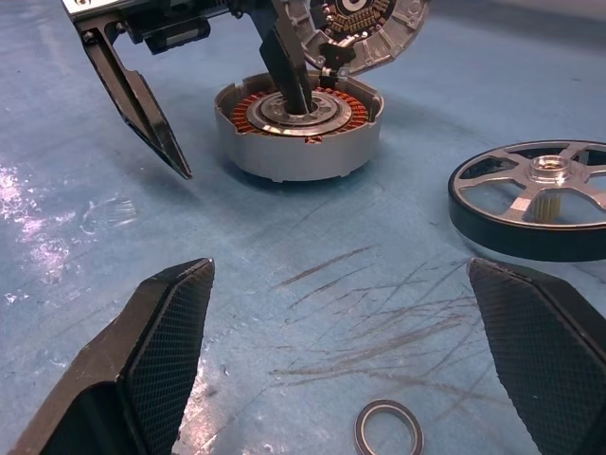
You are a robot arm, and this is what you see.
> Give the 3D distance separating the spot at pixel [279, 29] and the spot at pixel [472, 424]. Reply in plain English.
The vector from the spot at pixel [279, 29] to the spot at pixel [472, 424] has a length of 19cm.
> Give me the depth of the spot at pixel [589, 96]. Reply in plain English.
The camera is separated from the spot at pixel [589, 96] by 29cm.
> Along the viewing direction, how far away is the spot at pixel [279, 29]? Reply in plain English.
The spot at pixel [279, 29] is at a depth of 19cm.
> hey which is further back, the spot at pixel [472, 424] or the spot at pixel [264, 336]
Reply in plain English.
Measured from the camera, the farther of the spot at pixel [472, 424] and the spot at pixel [264, 336] is the spot at pixel [264, 336].
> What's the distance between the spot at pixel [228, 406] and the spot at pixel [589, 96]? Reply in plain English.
The vector from the spot at pixel [228, 406] to the spot at pixel [589, 96] has a length of 35cm.
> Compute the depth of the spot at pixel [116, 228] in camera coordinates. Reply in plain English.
The picture puts the spot at pixel [116, 228] at a depth of 18cm.
